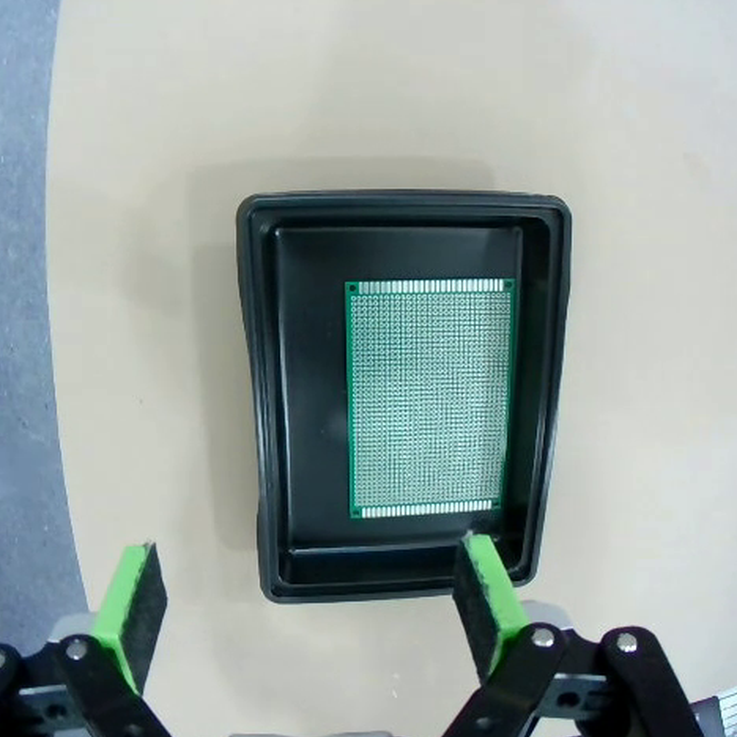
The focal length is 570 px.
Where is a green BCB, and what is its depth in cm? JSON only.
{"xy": [430, 400], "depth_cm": 26.4}
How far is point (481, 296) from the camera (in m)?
0.250
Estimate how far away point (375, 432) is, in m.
0.269
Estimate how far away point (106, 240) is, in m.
0.243
